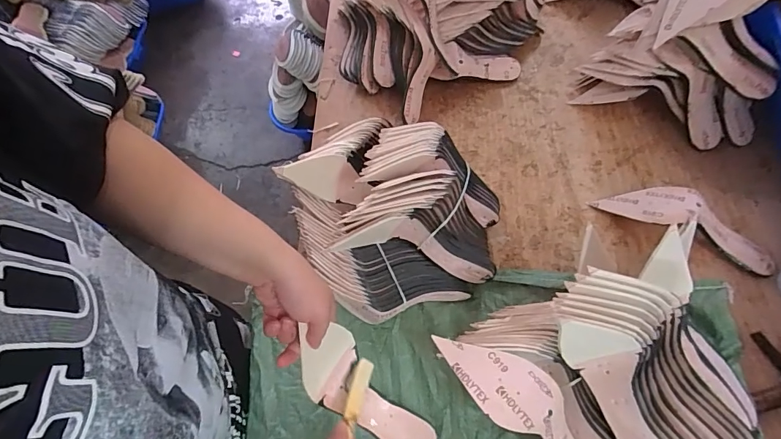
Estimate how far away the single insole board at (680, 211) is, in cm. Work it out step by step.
Edges: (591, 202), (772, 275)
Real size ≈ 29.9 cm
Size in pixels = sqrt((772 - 591)^2 + (275 - 202)^2) = 195 px
Focal length ≈ 420 px
Depth = focal length * real size / size in pixels = 420 * 29.9 / 195 = 64.4 cm
